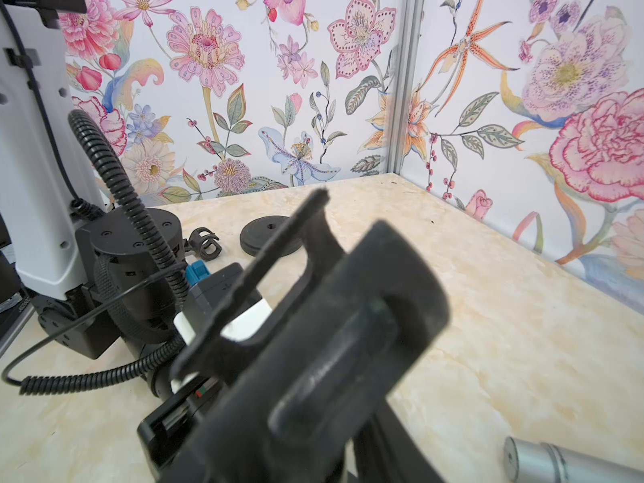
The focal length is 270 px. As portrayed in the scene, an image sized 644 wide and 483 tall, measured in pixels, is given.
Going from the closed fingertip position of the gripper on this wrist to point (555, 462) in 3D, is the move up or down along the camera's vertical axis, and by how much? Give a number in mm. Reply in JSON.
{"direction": "down", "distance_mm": 89}

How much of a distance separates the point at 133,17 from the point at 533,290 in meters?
0.784

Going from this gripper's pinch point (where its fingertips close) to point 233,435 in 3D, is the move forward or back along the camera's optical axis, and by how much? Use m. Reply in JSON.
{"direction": "back", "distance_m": 0.050}

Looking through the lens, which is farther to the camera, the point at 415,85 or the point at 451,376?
the point at 415,85

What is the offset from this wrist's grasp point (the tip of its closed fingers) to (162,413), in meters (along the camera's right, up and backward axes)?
(-0.090, -0.050, -0.063)

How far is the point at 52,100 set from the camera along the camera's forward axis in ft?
0.504

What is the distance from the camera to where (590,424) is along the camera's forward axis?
24.9 cm

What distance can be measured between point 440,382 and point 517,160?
0.395 meters

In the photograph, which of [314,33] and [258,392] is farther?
[314,33]

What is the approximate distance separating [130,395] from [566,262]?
0.596 meters

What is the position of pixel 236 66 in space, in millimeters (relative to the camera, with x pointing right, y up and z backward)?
(-187, 356, -562)

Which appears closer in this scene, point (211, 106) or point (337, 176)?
point (211, 106)

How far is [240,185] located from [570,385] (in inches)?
25.63

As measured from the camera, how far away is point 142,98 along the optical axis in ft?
1.737

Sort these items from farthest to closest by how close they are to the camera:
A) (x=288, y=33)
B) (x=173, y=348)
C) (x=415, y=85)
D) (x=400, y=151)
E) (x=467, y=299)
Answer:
(x=400, y=151) > (x=415, y=85) > (x=288, y=33) > (x=467, y=299) > (x=173, y=348)

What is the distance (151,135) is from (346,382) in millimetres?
688

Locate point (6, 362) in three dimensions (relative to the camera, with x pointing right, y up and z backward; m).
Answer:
(-0.339, -0.121, -0.266)

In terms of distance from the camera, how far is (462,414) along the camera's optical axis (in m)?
0.250

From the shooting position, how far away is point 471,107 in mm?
544

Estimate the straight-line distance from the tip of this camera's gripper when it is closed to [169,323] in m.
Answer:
0.137

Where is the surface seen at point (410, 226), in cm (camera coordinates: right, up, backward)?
(16.0, 2.8, -51.3)

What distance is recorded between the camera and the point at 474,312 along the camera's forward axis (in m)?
0.345

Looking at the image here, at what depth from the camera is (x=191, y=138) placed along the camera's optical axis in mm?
594

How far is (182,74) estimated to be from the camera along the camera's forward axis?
1.755 ft

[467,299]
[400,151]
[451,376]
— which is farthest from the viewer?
[400,151]

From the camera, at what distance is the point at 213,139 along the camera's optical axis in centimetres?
61.2

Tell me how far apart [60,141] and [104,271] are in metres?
0.085
